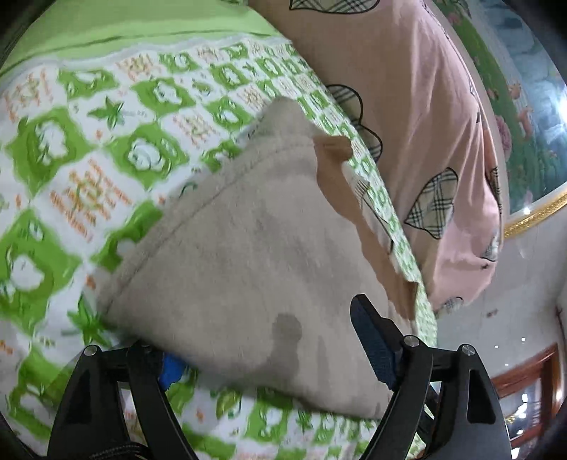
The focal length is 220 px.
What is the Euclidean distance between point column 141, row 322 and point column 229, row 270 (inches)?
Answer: 2.2 in.
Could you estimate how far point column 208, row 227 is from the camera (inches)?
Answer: 4.6 in.
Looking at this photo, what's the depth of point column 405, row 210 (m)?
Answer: 0.565 m.
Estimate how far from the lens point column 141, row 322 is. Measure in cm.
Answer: 7.7 cm.
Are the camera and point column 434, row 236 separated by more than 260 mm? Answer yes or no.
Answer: Yes.
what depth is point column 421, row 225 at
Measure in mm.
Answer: 576 mm.
